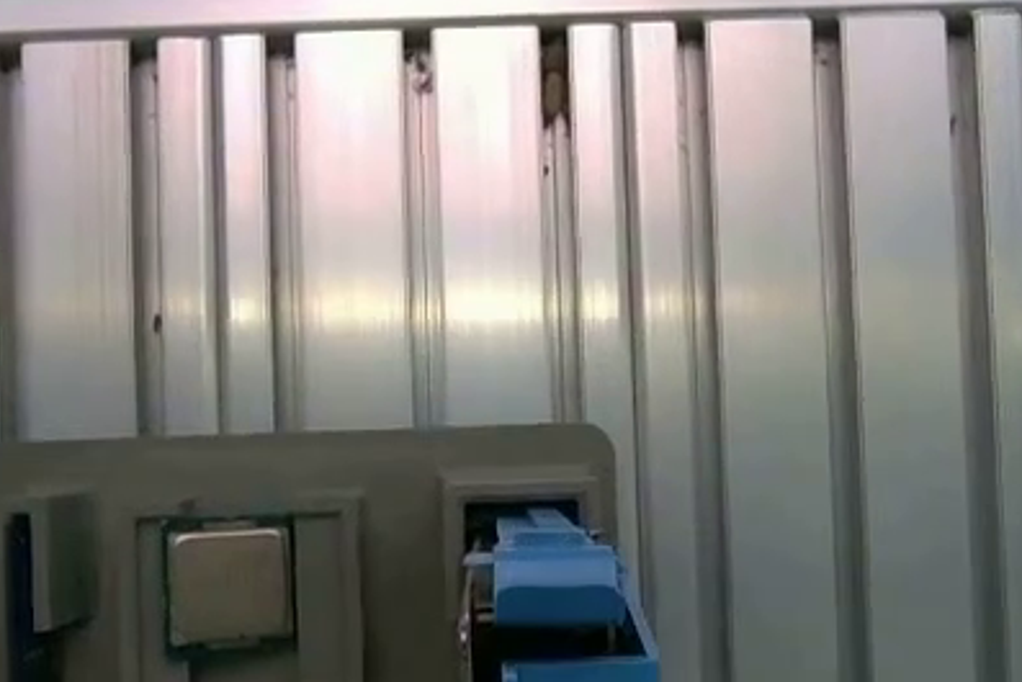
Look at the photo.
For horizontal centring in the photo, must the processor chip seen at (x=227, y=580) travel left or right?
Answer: right
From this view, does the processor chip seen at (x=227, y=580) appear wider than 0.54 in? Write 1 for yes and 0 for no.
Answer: 1
